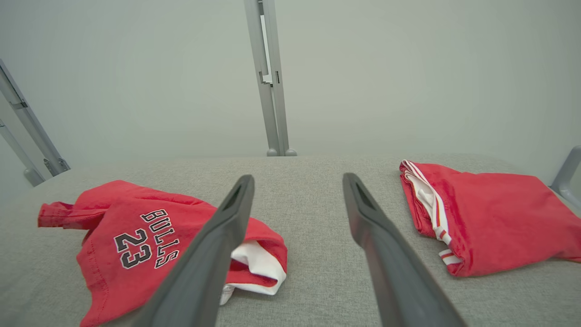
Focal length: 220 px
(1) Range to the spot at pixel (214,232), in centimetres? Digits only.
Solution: 7.6
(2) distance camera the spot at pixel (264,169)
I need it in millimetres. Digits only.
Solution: 440
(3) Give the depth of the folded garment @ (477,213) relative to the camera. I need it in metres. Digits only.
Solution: 0.263
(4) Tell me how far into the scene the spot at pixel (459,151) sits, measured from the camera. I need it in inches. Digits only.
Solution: 27.8
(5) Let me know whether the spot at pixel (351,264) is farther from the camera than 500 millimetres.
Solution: no
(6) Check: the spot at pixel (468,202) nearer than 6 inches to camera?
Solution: no
